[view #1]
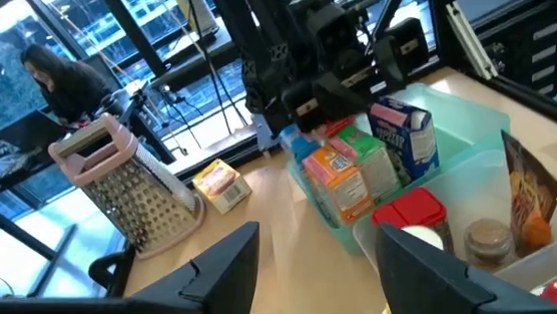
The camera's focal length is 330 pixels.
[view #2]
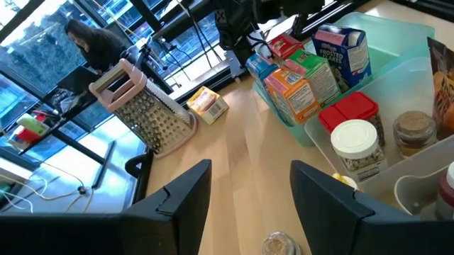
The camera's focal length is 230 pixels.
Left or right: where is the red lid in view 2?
right
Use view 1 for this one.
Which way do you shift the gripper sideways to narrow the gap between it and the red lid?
right
